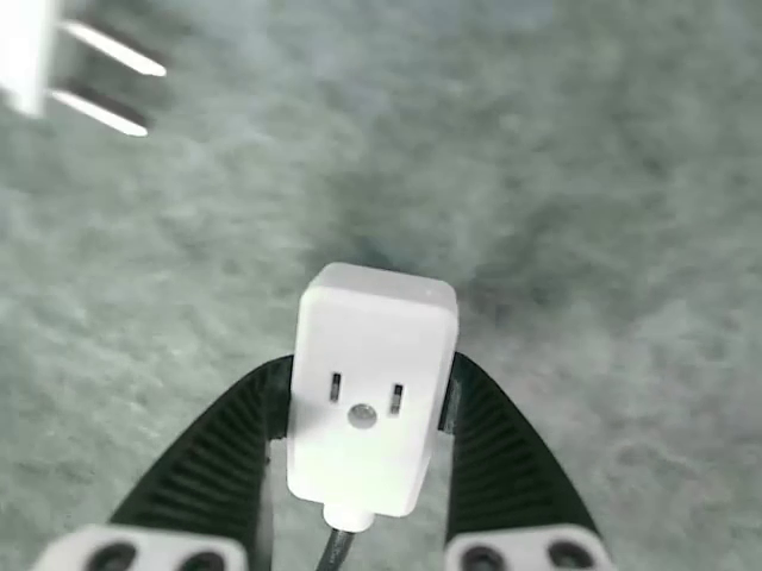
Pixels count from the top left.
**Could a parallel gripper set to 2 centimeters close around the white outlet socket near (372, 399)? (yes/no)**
No.

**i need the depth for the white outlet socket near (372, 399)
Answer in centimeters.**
10.9 centimeters.

